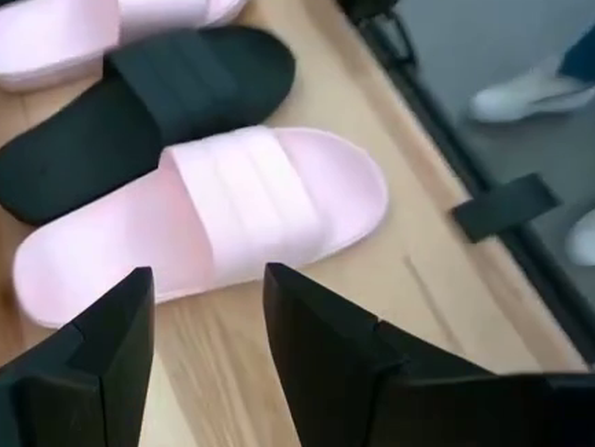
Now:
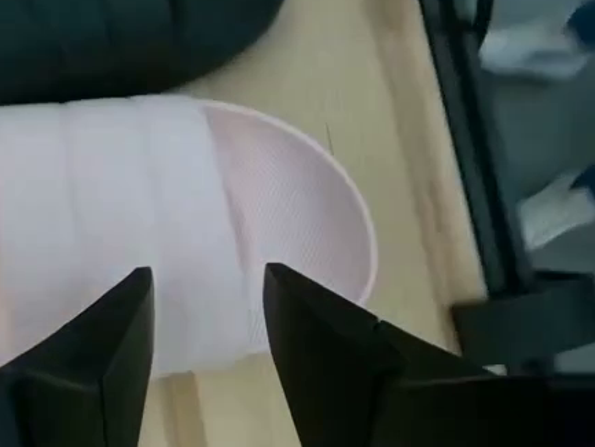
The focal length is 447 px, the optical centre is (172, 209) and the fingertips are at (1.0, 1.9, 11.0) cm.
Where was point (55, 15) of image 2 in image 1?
[187, 100]
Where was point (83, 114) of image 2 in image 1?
[213, 144]
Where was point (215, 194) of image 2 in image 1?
[294, 179]
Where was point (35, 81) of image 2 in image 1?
[182, 133]
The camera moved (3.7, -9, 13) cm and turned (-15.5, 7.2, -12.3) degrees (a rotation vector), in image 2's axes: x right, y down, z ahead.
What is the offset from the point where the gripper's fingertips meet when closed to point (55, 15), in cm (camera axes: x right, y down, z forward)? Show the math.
In image 1: (187, 100)
Lens distortion: small
With the camera's turn undone = (187, 100) rotated by (15.5, -7.2, 12.3) degrees = (169, -40)
Disparity in x = 169 - 55 = 114 px
Pixels from centre = 169 - 172 = -3 px
Depth = (focal length * move right - pixels from centre * move ahead) / disparity = (447 * 3.7 - (-3) * 13) / 114 = (1653.9 - (-39)) / 114 = 1692.9 / 114 = 14.9 cm
Right of the camera = (x - centre x) * depth / focal length = (55 - 172) * 14.9 / 447 = -3.9 cm
Down from the camera = (y - centre y) * depth / focal length = (15 - 209) * 14.9 / 447 = -6.5 cm
Offset = (right, down, depth) - fingertips = (-3.9, -6.5, 14.9) - (1.0, 1.9, 11.0) = (-4.9, -8.4, 3.9) cm
Between the fingers? no
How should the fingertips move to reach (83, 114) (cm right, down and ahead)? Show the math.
In image 1: (213, 144)
Lens distortion: small
With the camera's turn undone = (213, 144) rotated by (15.5, -7.2, 12.3) degrees = (185, 19)
Disparity in x = 185 - 83 = 102 px
Pixels from centre = 185 - 172 = 13 px
Depth = (focal length * move right - pixels from centre * move ahead) / disparity = (447 * 3.7 - 13 * 13) / 102 = (1653.9 - 169) / 102 = 1484.9 / 102 = 14.6 cm
Right of the camera = (x - centre x) * depth / focal length = (83 - 172) * 14.6 / 447 = -2.9 cm
Down from the camera = (y - centre y) * depth / focal length = (114 - 209) * 14.6 / 447 = -3.1 cm
Offset = (right, down, depth) - fingertips = (-2.9, -3.1, 14.6) - (1.0, 1.9, 11.0) = (-3.9, -5.0, 3.6) cm
Between the fingers? no
